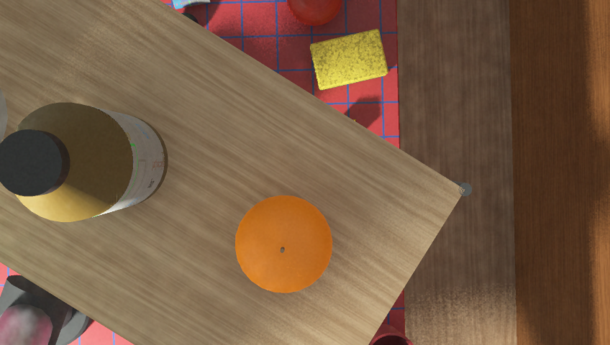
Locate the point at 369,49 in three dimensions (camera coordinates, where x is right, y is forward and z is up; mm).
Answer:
(88, 1117, 168)

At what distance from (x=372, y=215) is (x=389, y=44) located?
64.0cm

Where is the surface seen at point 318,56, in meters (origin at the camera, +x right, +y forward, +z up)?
(0.018, 1.117, 0.158)

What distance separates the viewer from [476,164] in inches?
76.62

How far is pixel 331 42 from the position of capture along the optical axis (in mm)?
1117

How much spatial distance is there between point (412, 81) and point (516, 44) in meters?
0.252

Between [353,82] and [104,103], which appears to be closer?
[104,103]

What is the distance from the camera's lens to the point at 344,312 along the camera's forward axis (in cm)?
55.4

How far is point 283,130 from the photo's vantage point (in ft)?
1.808

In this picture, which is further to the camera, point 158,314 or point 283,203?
point 158,314

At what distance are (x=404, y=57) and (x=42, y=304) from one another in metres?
1.174

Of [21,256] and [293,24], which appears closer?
[21,256]

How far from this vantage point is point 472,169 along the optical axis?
6.386 feet

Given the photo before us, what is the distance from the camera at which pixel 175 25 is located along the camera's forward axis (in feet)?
1.804

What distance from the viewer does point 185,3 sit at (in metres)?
1.131

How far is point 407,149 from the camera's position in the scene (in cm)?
194.5

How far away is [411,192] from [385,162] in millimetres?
27
